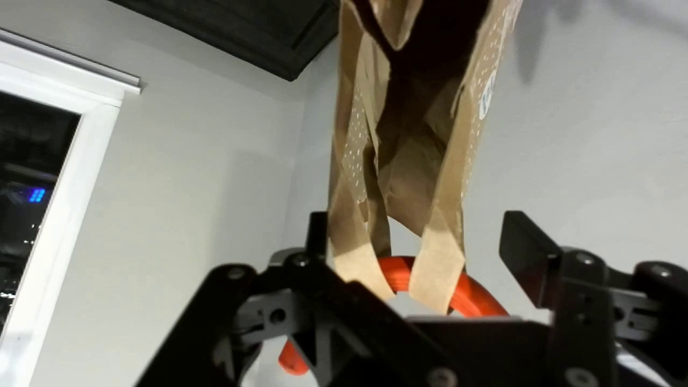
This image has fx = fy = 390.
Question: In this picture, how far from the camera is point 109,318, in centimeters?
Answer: It's roughly 117.2 cm from the lens.

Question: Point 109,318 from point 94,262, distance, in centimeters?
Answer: About 17.5 cm.

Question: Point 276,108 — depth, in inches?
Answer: I'd say 61.1 in.

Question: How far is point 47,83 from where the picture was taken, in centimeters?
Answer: Point 47,83 sits about 119.9 cm away.

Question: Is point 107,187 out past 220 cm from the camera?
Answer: No

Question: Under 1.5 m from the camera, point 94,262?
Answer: Yes

